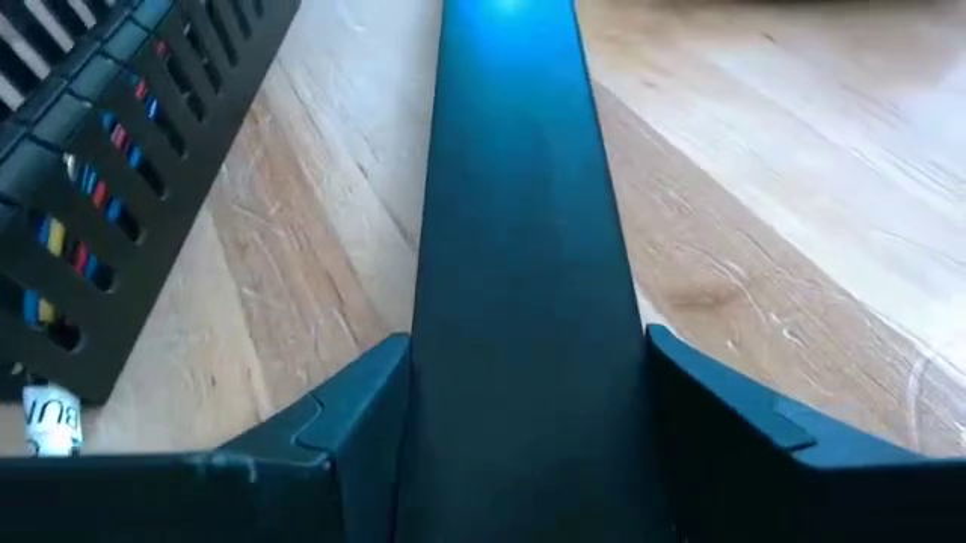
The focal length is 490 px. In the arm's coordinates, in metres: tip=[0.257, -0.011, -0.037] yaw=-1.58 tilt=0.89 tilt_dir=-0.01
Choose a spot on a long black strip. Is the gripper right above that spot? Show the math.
Long black strip: at (529, 459)
Where the gripper would land: (529, 355)
Gap right in the picture ≈ -0.003 m
Gap up in the picture ≈ -0.025 m
Picture right, in the arm's axes = (cos(yaw), sin(yaw)) = (cos(-1.58), sin(-1.58)) = (-0.009, -1.000)
Picture up, in the arm's axes = (-sin(yaw), cos(yaw)) = (1.000, -0.009)
Move = gap right · picture right + gap up · picture up = -0.003 · (-0.009, -1.000) + (-0.025) · (1.000, -0.009) = (-0.025, 0.003) m
New position = tip + move = (0.257, -0.011) + (-0.025, 0.003) = (0.232, -0.008) m
Length of the move = √((-0.025)² + 0.003²) = 0.025 m
Lined up (within 0.02 m)? 0.025 ≥ 0.02, so no
